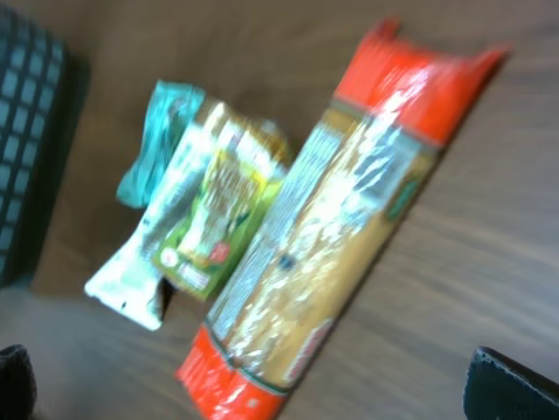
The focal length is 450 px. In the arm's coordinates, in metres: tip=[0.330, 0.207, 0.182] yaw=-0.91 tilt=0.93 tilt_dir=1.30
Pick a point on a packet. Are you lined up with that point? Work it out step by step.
Packet: pixel (408, 88)
Spot straight below the gripper: (472, 346)
Offset right in the image ≈ -0.009 m
Offset up in the image ≈ 0.145 m
Image right, in the arm's axes = (cos(yaw), sin(yaw)) = (cos(-0.91), sin(-0.91)) = (0.614, -0.790)
Image up, in the arm's axes = (-sin(yaw), cos(yaw)) = (0.790, 0.614)
Move = offset right * image right + offset up * image up = -0.009 * (0.614, -0.790) + 0.145 * (0.790, 0.614) = (0.109, 0.096) m
Goal = tip + move = (0.330, 0.207) + (0.109, 0.096) = (0.439, 0.303) m
Length of the move = sqrt(0.109^2 + 0.096^2) = 0.145 m
Lined up (within 0.02 m)? 0.145 >= 0.02, so no
